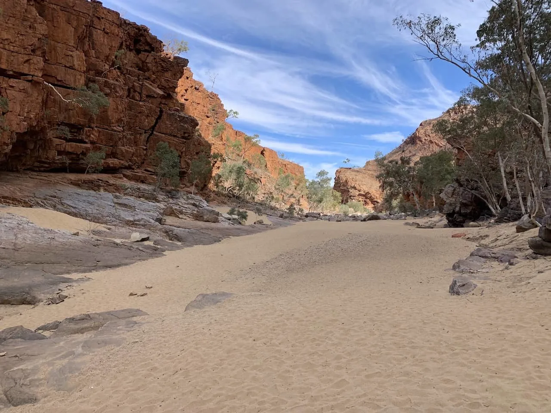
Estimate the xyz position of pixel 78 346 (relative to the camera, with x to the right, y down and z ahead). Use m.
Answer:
(-4.02, 2.85, 6.04)

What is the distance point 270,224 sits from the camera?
1394 inches

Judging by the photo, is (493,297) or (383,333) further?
(493,297)

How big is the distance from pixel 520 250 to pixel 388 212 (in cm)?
5227

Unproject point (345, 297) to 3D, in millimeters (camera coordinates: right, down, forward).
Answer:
(1955, 2544, 8258)

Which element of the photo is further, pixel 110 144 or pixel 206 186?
pixel 206 186

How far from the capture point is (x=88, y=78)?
28.4m

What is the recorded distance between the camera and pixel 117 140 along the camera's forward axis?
3023 cm

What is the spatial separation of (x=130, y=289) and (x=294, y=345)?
7.37m

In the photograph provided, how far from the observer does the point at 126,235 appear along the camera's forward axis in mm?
17484

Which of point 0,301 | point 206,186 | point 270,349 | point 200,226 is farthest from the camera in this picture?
point 206,186

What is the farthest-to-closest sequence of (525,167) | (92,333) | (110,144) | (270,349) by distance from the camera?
(110,144) > (525,167) > (92,333) > (270,349)

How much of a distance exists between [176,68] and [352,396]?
41190mm

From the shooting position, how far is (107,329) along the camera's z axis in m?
6.90

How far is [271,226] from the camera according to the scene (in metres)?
33.1

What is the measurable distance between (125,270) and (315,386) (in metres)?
10.8

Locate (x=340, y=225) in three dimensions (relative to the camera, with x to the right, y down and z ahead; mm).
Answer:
(6634, 1949, 30062)

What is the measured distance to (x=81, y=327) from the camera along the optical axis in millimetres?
7008

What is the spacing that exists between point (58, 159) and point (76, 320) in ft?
75.9

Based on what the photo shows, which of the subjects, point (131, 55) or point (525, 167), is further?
point (131, 55)

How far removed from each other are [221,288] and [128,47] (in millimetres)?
33919

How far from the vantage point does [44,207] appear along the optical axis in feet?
58.5

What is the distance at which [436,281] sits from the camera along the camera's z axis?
30.1 feet
